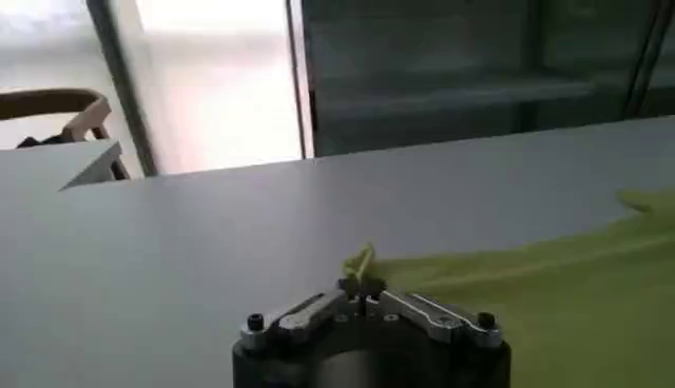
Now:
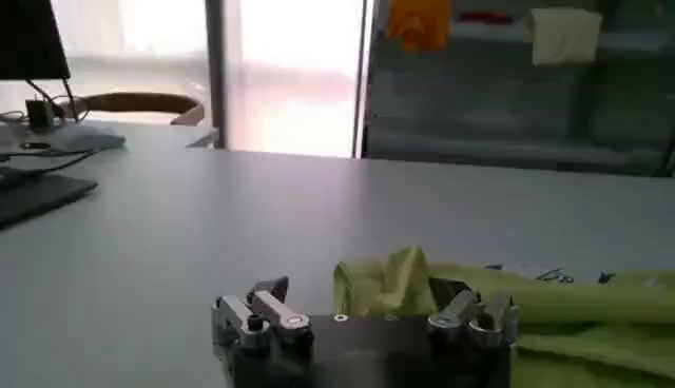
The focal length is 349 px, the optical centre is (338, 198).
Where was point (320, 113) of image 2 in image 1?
[252, 83]
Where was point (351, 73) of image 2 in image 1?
[280, 29]
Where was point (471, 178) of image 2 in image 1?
[474, 163]
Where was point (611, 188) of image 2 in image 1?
[636, 143]
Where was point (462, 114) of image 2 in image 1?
[412, 61]
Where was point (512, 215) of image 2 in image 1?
[563, 226]
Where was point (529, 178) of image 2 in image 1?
[540, 147]
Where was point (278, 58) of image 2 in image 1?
[188, 24]
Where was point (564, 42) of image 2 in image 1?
out of view
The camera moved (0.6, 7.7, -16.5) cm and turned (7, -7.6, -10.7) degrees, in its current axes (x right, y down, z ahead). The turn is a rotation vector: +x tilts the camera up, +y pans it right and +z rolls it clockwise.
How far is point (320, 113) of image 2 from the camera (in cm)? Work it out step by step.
Match in image 1: (252, 83)
Lens distortion: small
Without the rotation = (252, 83) rotated by (-7, 7.6, 10.7) degrees = (319, 121)
Shift in y = 121 - 113 = 8 px, too small to triangulate
Estimated depth ≈ 172.1 cm
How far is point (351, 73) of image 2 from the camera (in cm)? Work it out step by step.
Match in image 1: (280, 29)
Lens distortion: small
Without the rotation = (280, 29) rotated by (-7, 7.6, 10.7) degrees = (355, 77)
Shift in x = 355 - 351 = 4 px, too small to triangulate
Estimated depth ≈ 164.0 cm
